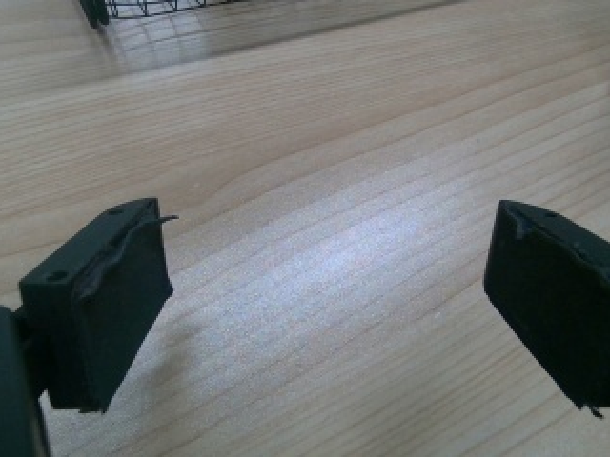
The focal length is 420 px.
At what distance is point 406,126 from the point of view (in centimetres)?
18.0

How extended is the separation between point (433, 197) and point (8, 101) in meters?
0.167

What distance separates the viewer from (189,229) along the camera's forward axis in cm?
14.0

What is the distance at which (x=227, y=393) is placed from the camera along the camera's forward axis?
0.117 m

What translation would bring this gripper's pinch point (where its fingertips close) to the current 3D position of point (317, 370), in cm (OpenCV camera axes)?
(-0.5, 4.1, 1.3)

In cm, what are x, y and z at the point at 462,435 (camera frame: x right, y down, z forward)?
(4.6, 6.1, 12.1)

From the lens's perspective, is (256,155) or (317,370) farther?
(256,155)

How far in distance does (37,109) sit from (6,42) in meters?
0.041

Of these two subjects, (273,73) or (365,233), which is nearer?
(365,233)

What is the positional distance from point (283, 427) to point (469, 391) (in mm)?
59

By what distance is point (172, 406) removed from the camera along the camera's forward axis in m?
0.113

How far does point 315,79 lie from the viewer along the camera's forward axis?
18.6 centimetres

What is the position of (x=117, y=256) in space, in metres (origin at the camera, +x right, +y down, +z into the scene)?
(-0.035, 0.005, 0.077)

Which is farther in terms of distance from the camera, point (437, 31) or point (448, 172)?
point (437, 31)

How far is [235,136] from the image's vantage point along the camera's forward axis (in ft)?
0.535

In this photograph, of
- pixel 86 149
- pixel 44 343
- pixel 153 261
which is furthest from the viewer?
pixel 86 149

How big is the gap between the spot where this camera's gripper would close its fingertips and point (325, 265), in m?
0.032

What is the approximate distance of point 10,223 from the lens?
13.2cm

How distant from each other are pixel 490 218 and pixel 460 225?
0.048ft

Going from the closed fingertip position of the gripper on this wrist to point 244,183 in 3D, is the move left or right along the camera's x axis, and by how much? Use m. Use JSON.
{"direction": "left", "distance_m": 0.031}

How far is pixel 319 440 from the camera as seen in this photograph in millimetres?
115

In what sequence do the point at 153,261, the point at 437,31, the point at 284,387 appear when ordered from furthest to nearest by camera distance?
1. the point at 437,31
2. the point at 284,387
3. the point at 153,261

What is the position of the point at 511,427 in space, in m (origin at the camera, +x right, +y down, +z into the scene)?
(0.062, 0.060, 0.124)

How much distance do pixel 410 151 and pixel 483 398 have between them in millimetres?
97

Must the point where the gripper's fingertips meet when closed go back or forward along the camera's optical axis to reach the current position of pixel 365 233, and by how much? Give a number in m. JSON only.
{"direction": "forward", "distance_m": 0.038}

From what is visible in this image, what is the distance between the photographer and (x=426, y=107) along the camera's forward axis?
7.39 inches

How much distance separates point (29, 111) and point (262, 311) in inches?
4.60
